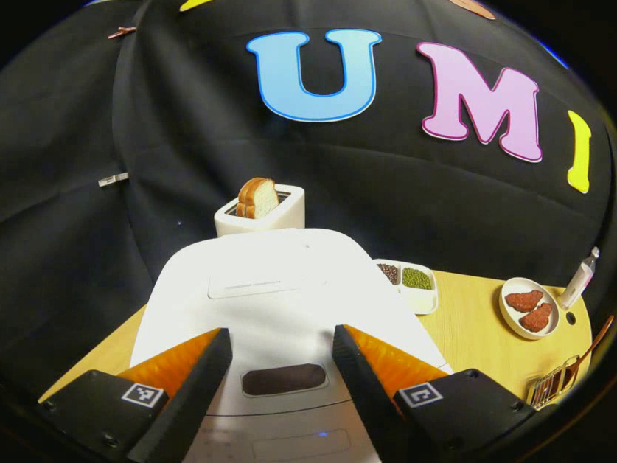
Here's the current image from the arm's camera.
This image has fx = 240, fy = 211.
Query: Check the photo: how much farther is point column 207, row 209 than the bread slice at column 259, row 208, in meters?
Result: 0.241
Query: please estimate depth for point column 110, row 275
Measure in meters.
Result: 0.607
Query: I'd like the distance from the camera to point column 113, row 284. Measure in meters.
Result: 0.616
